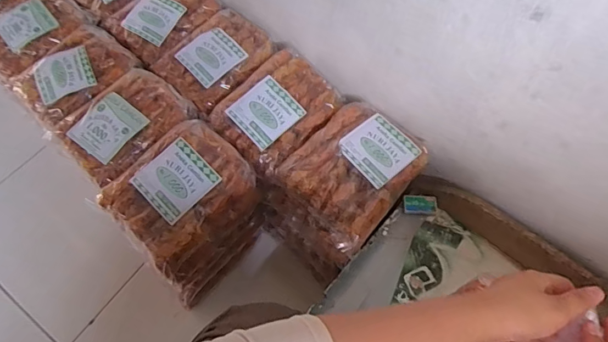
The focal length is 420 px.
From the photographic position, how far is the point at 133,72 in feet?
2.31

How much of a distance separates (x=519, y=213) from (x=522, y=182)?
0.198 feet

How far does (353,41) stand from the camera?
66.0 centimetres

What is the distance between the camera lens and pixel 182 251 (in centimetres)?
59.2

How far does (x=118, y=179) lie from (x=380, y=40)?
44.2 cm

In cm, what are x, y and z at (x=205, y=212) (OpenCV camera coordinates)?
(-14.4, 6.0, 60.2)

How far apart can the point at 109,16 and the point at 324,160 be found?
54.8 centimetres

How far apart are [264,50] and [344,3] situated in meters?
0.19

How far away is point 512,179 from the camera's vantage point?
63.0 centimetres

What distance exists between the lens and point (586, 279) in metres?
0.60

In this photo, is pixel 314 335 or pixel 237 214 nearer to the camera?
pixel 314 335

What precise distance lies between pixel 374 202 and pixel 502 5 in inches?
11.89

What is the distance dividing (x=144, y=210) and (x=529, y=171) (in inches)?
21.41

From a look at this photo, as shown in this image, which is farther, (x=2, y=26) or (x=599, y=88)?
(x=2, y=26)

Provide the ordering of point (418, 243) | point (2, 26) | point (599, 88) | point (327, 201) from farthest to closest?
point (2, 26) → point (418, 243) → point (327, 201) → point (599, 88)

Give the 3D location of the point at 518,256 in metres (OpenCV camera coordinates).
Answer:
(0.317, 0.125, 0.658)

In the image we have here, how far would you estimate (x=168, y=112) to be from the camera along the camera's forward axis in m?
0.67

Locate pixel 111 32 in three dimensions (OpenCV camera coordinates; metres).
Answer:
(-0.375, -0.271, 0.772)

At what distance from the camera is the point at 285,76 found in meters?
0.72

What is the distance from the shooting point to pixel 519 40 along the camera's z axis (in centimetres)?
47.6

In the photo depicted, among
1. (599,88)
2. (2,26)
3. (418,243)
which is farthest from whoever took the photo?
(2,26)

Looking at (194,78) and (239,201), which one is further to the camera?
(194,78)

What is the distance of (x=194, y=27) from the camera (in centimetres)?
78.1
